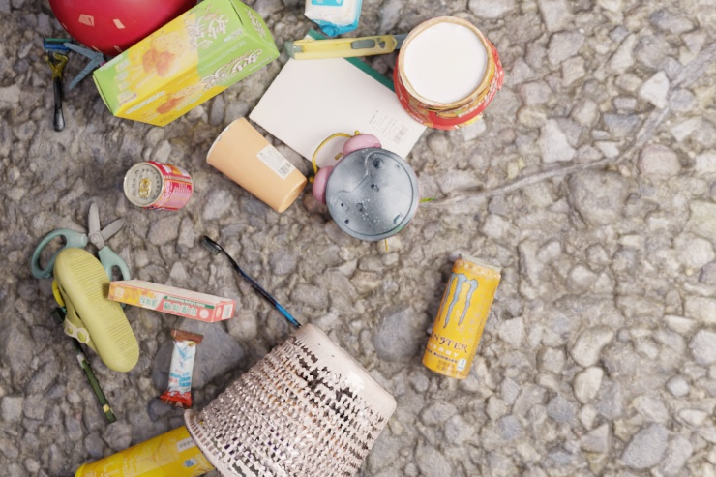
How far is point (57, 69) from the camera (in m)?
1.314
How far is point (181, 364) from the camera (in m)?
1.211
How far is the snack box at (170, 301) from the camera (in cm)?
120.8
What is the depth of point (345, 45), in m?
1.167
